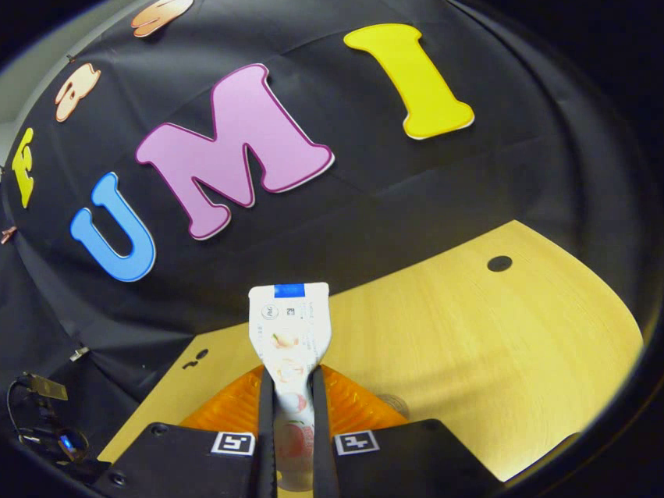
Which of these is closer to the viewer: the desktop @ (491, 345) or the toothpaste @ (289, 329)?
The toothpaste.

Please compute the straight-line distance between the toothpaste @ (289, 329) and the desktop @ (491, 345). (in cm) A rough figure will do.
30 cm.

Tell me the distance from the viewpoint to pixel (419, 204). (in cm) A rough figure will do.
49 cm.

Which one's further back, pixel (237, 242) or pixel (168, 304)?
Pixel (168, 304).

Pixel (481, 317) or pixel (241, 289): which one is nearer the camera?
Pixel (481, 317).

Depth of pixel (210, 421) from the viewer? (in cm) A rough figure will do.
7 cm.

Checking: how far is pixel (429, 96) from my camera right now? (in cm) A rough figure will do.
37 cm.

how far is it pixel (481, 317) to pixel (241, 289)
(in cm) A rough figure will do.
54 cm.

